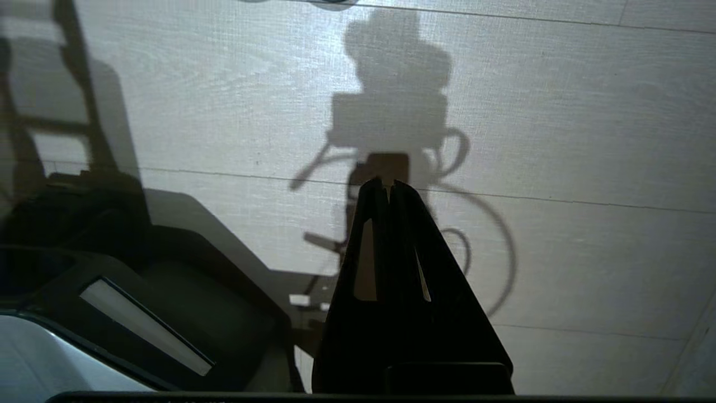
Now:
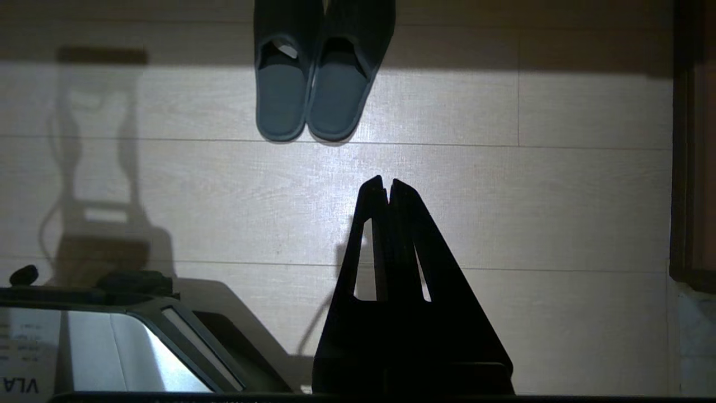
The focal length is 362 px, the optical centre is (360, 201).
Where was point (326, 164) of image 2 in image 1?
[322, 40]
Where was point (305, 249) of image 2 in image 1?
[292, 161]
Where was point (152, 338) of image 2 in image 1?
[64, 343]
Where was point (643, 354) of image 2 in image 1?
[680, 297]
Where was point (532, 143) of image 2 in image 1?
[642, 20]
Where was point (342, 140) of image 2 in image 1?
[345, 2]
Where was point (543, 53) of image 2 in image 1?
out of view
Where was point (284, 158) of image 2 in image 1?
[257, 26]
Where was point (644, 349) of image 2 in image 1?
[684, 293]
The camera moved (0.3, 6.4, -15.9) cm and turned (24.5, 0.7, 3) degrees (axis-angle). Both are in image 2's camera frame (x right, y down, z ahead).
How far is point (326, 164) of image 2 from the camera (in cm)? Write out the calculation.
In image 1: (322, 40)
Lens distortion: small
Corrected for the turn = (322, 40) rotated by (-24.5, -0.7, -3) degrees = (317, 206)
Shift in y = 206 - 164 = 42 px
Pixels from centre = 206 - 201 = 5 px
Depth = (focal length · move down - pixels from centre · move ahead) / shift = (362 · 6.4 - 5 · (-15.9)) / 42 = (2316.8 - (-79.5)) / 42 = 2396.3 / 42 = 57.1 cm
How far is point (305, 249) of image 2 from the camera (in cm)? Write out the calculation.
In image 1: (292, 161)
Lens distortion: small
Corrected for the turn = (292, 161) rotated by (-24.5, -0.7, -3) degrees = (286, 324)
Shift in y = 324 - 249 = 75 px
Pixels from centre = 324 - 201 = 123 px
Depth = (focal length · move down - pixels from centre · move ahead) / shift = (362 · 6.4 - 123 · (-15.9)) / 75 = (2316.8 - (-1955.7)) / 75 = 4272.5 / 75 = 57.0 cm
